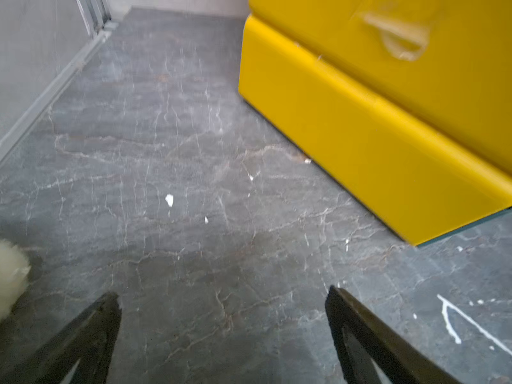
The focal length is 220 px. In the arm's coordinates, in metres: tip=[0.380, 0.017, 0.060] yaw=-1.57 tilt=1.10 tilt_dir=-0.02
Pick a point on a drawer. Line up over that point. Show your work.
Drawer: pixel (443, 56)
Spot straight below the gripper: (221, 318)
Error right in the picture ~ 0.100 m
Error up in the picture ~ 0.088 m
Picture right, in the arm's axes = (cos(yaw), sin(yaw)) = (cos(-1.57), sin(-1.57)) = (0.001, -1.000)
Picture up, in the arm's axes = (-sin(yaw), cos(yaw)) = (1.000, 0.001)
Move = error right * picture right + error up * picture up = 0.100 * (0.001, -1.000) + 0.088 * (1.000, 0.001) = (0.088, -0.100) m
Target = tip + move = (0.380, 0.017) + (0.088, -0.100) = (0.468, -0.083) m
Distance to move = sqrt(0.088**2 + (-0.100)**2) = 0.133 m
Lined up to begin with (within 0.02 m)? 0.133 >= 0.02, so no
